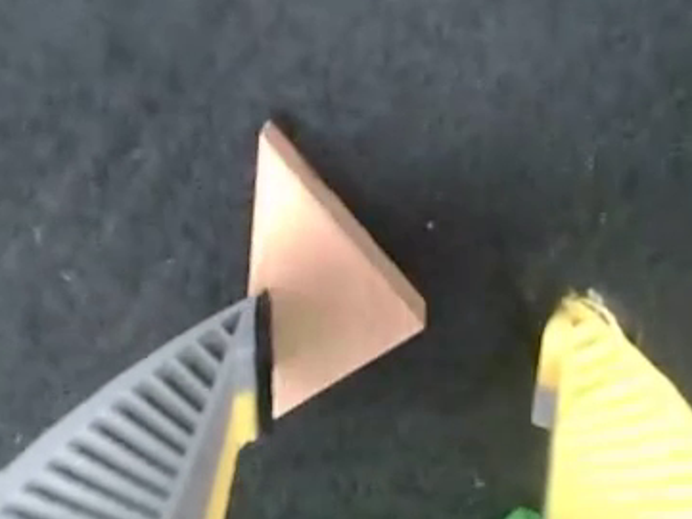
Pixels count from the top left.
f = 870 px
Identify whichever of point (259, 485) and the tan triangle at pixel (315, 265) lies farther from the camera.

Point (259, 485) is further.

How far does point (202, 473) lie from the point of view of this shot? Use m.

Around 0.096 m.

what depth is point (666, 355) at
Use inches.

Close to 5.3 in.

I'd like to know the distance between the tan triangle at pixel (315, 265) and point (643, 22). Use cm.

That's roughly 5.2 cm.

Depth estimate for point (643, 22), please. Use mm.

Looks like 110 mm.

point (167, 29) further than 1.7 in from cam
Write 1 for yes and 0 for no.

1

